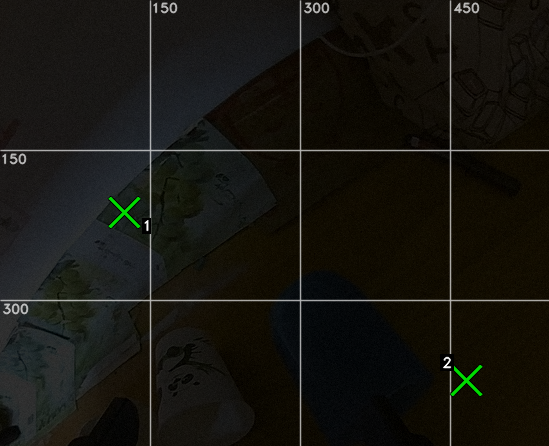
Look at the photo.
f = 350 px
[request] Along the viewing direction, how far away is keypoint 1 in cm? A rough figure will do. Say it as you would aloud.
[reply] thirty-five centimetres
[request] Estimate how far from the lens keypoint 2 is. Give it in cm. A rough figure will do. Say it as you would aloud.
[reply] eighteen centimetres
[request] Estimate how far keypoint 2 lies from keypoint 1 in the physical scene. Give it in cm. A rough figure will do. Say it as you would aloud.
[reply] thirty-five centimetres
